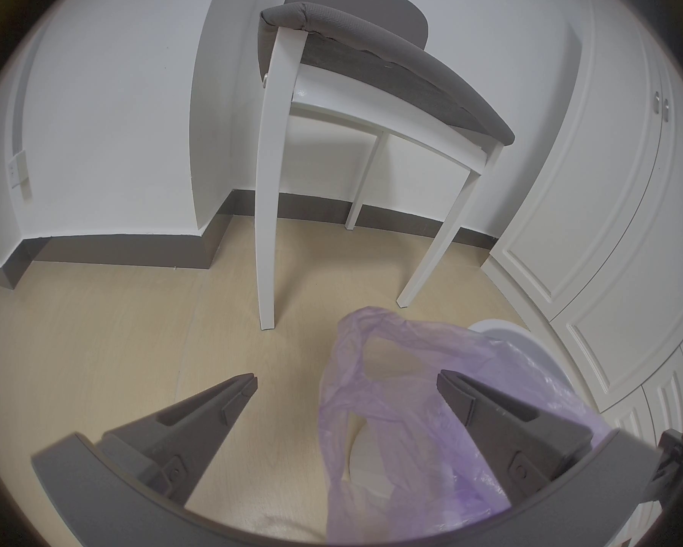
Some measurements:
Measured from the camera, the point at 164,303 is 31.8 centimetres away.
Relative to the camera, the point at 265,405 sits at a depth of 25.1 centimetres.
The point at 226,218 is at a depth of 53.9 centimetres.
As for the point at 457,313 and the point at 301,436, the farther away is the point at 457,313.
